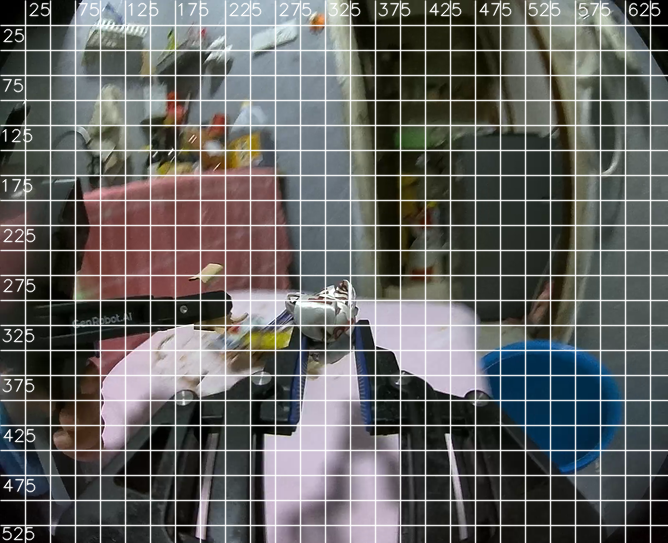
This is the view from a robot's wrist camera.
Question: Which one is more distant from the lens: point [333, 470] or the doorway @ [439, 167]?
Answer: doorway @ [439, 167]

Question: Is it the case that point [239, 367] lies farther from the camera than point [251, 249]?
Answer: no

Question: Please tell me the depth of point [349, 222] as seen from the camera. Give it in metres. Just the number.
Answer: 0.745

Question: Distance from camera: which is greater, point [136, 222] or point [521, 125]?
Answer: point [521, 125]

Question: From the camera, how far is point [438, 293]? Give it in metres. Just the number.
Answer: 1.434

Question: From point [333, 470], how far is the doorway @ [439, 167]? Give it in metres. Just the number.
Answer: 1.660

